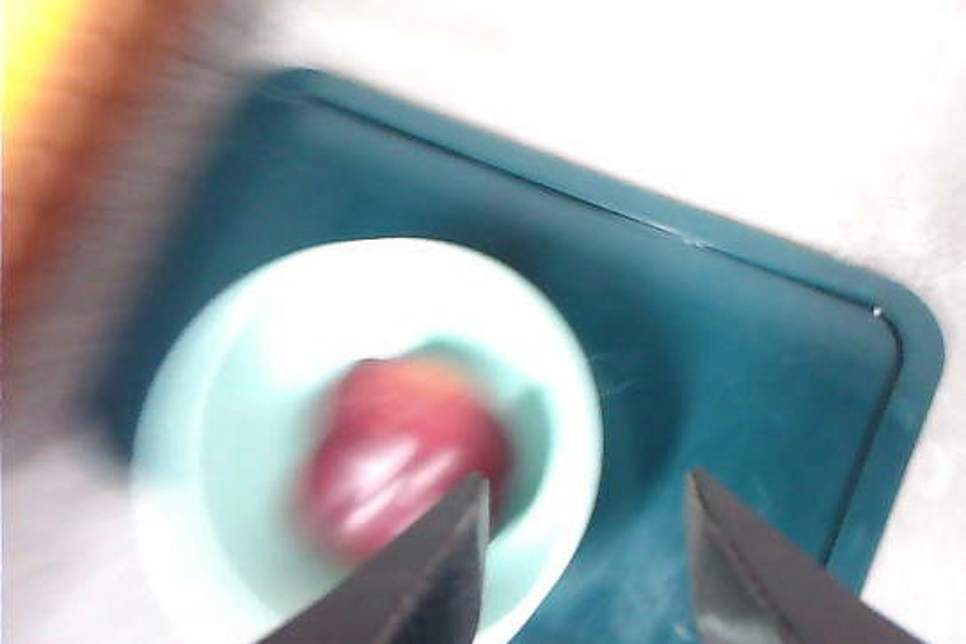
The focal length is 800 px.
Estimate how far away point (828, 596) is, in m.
0.084
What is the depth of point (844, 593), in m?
0.085
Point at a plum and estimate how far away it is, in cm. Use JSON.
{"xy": [412, 426], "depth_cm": 23.0}
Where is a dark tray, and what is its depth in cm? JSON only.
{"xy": [755, 359], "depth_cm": 25.8}
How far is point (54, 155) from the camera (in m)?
0.268
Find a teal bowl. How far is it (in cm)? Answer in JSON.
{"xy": [235, 400], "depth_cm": 23.9}
